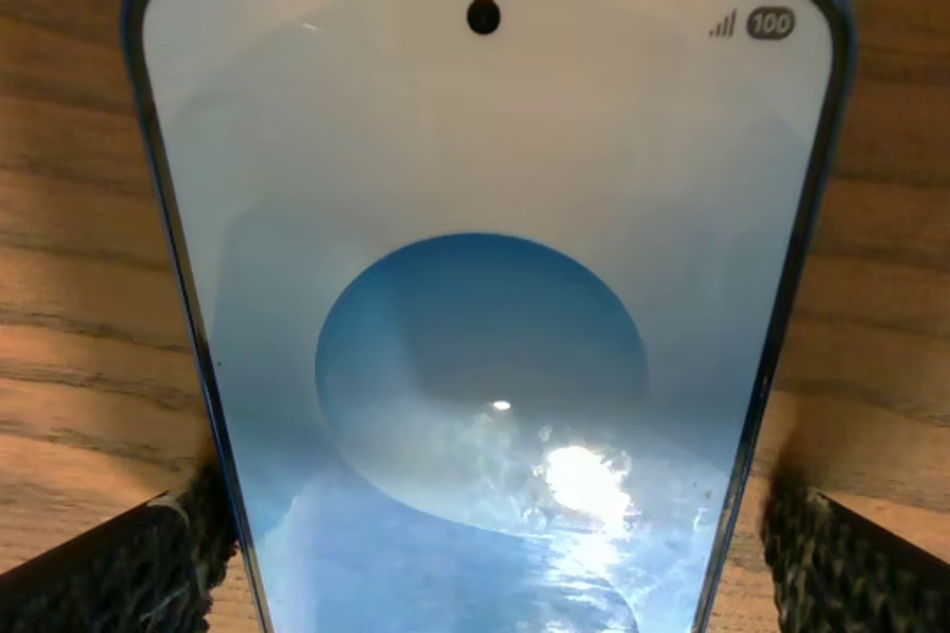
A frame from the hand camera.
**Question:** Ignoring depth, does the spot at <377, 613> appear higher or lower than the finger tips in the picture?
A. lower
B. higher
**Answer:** A

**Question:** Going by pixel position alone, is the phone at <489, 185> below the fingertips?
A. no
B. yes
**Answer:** A

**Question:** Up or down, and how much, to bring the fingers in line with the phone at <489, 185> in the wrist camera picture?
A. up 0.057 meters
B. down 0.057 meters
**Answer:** A

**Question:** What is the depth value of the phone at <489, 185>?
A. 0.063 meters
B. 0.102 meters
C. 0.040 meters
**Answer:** A

